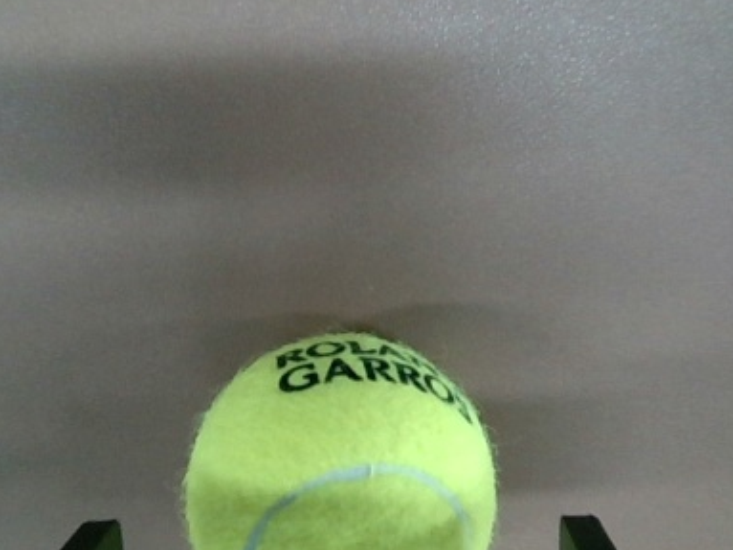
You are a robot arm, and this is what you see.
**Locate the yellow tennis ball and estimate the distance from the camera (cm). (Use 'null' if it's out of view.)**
(343, 495), 14 cm

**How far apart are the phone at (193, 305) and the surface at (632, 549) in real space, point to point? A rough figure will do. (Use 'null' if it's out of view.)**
null

